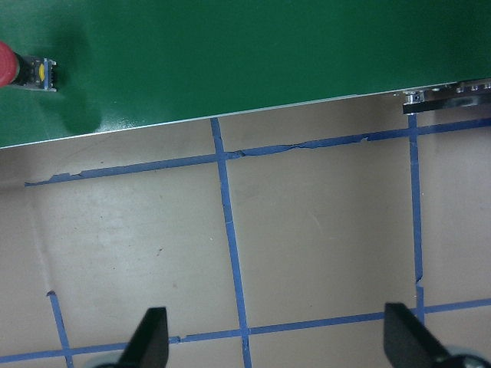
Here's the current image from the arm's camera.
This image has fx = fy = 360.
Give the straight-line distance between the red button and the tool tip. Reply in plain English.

Measured at the fingertips, my distance to the red button is 293 millimeters.

